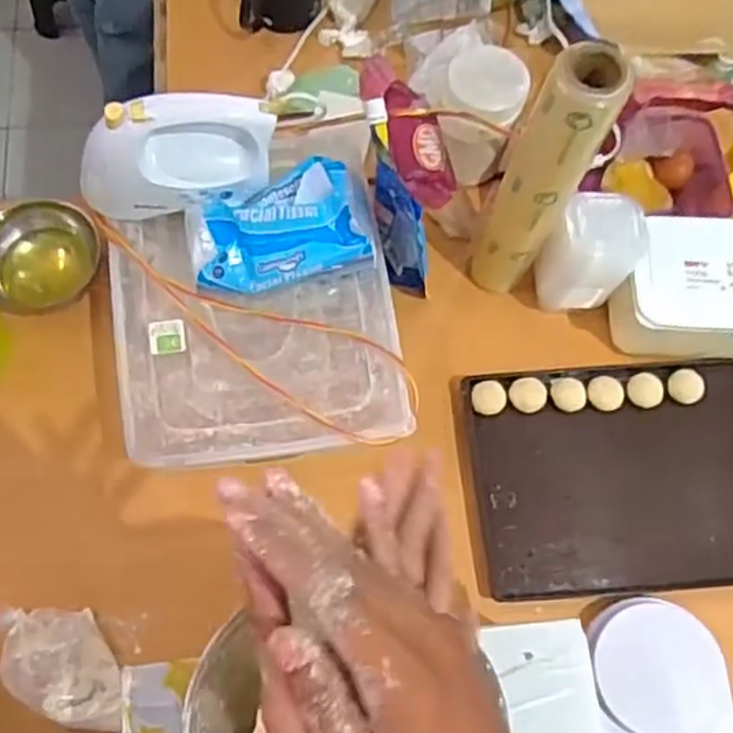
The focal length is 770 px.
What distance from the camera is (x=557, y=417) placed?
0.849 m

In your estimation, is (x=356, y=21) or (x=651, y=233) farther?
(x=356, y=21)

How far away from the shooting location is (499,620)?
0.762m

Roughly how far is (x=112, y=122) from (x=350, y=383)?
13.22 inches

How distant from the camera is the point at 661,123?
949mm

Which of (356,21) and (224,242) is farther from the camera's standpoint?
(356,21)

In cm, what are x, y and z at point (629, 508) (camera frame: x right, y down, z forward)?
(27.4, 15.0, 82.1)

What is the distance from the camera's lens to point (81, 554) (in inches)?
29.78

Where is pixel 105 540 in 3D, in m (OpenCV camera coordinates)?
(-0.268, 0.180, 0.764)

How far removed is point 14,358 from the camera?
0.813 m

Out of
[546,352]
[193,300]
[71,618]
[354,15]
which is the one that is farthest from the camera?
[354,15]

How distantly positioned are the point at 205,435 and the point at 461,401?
0.280 metres

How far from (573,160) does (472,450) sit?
302mm

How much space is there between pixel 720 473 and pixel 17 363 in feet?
2.492

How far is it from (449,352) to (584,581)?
0.917ft

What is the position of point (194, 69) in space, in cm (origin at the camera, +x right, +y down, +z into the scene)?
(-21.8, -37.1, 98.8)

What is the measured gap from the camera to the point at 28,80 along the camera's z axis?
1.756m

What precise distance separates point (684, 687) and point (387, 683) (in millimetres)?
580

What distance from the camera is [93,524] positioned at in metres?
0.769

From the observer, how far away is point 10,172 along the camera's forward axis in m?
1.758

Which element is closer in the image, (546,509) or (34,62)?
(546,509)

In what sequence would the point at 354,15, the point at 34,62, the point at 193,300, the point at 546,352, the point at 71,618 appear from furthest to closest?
the point at 34,62
the point at 354,15
the point at 546,352
the point at 193,300
the point at 71,618

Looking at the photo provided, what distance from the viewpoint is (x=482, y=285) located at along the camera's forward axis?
906 millimetres
